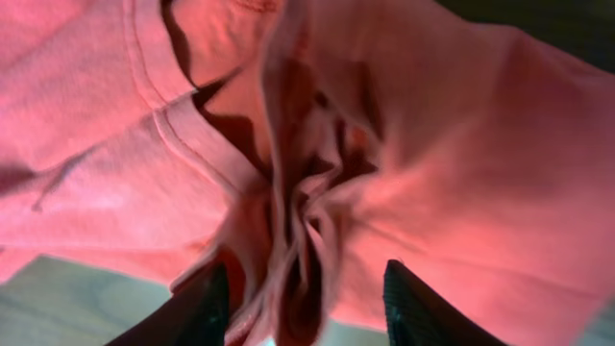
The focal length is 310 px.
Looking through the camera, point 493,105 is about 0.13 meters away.
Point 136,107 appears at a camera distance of 0.12 meters.
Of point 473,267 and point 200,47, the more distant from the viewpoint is point 473,267.
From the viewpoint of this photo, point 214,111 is 0.13 meters away.
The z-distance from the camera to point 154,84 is 0.12 meters.
